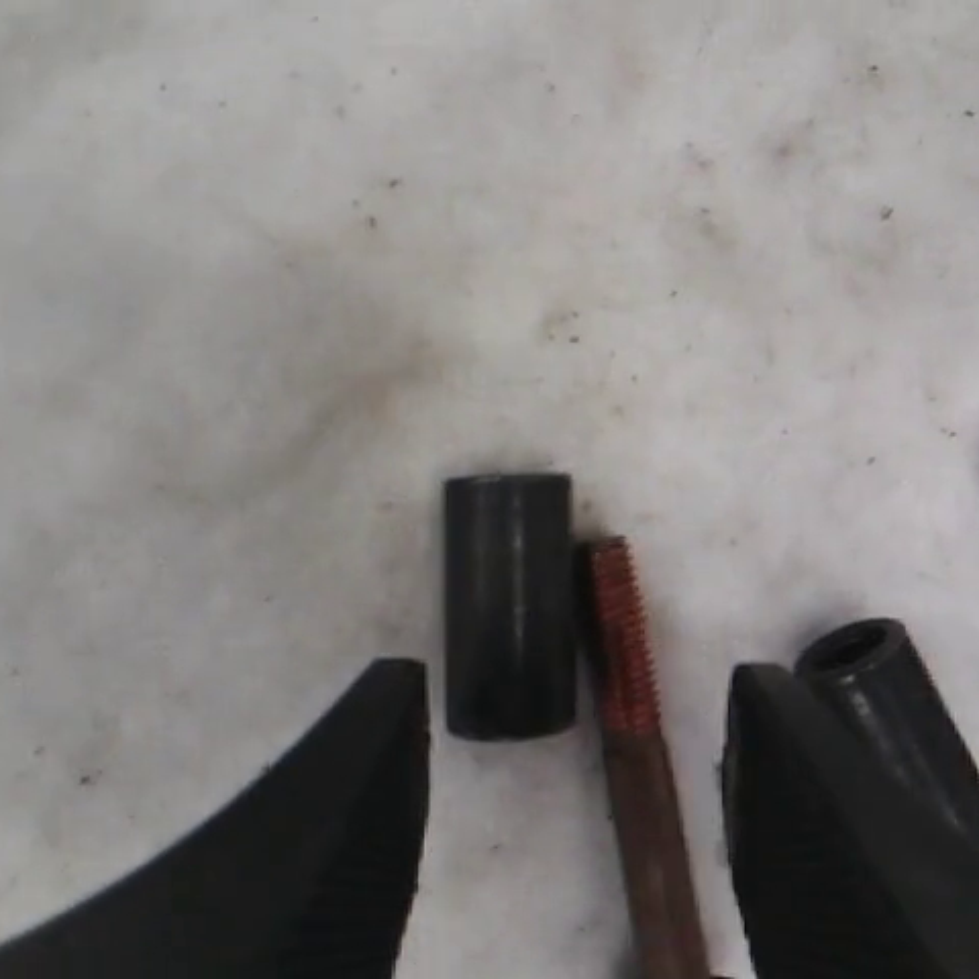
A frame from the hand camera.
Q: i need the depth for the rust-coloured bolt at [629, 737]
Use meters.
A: Roughly 0.139 meters from the viewpoint.
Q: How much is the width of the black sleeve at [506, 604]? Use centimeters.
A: 1.7 centimeters, roughly.
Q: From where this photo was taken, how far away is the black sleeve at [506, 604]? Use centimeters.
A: About 12.9 centimeters.
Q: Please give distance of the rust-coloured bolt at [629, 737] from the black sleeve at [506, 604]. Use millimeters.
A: Around 27 millimeters.
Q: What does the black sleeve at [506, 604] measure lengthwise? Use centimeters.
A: Looks like 3.4 centimeters.
